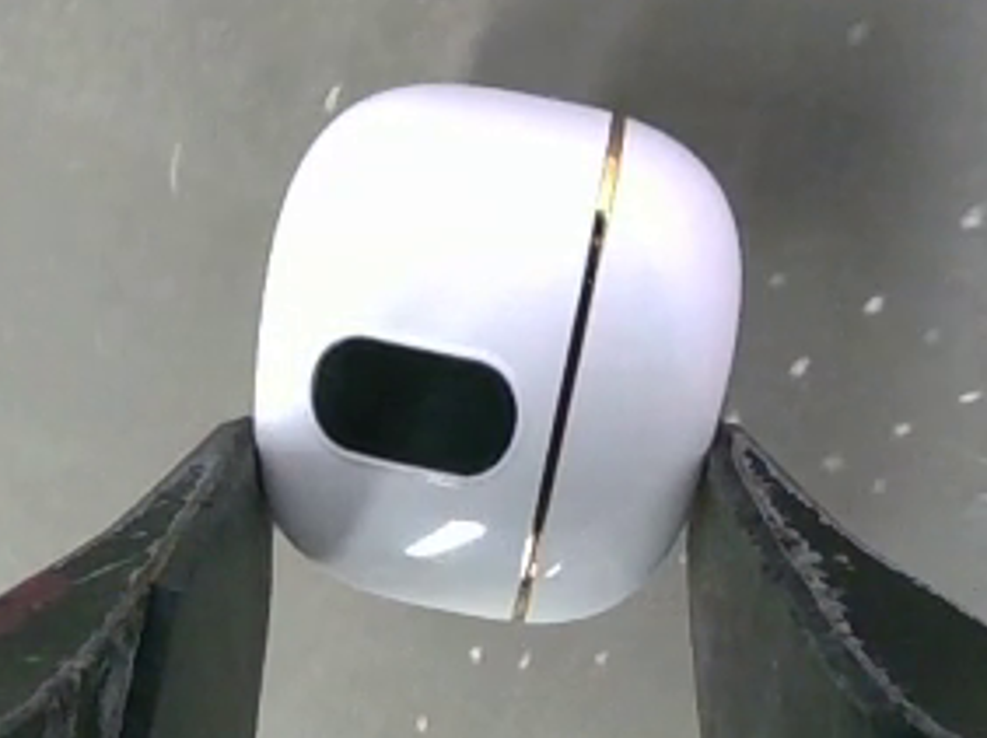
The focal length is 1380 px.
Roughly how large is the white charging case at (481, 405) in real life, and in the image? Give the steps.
True size ≈ 5.0 cm
Edges: (441, 605), (543, 98)
Apparent size = √((543 − 441)² + (605 − 98)²) = 517 px
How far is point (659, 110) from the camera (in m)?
0.162
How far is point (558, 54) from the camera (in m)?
0.162
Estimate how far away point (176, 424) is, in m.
0.192
